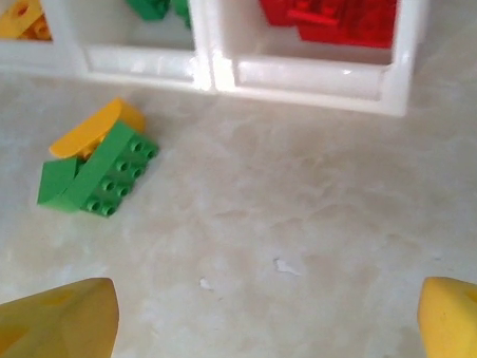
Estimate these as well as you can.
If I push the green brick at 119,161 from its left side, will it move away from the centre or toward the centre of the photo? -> Toward the centre.
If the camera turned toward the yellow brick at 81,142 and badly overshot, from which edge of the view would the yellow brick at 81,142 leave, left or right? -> Right.
